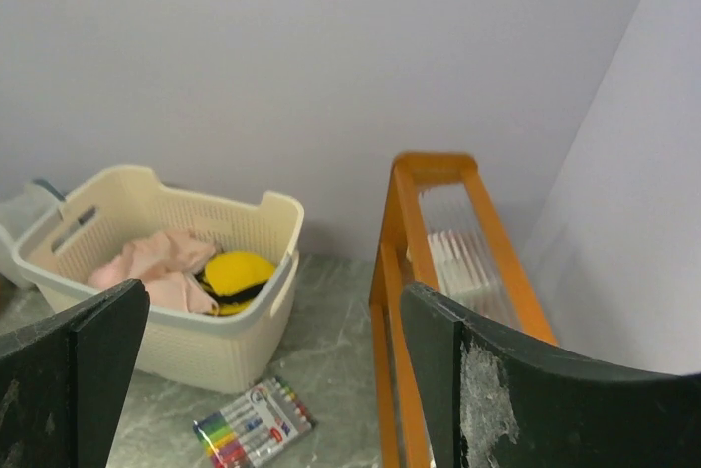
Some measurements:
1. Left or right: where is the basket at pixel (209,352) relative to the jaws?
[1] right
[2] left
2
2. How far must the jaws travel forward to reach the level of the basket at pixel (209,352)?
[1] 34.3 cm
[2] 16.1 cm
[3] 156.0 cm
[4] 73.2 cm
2
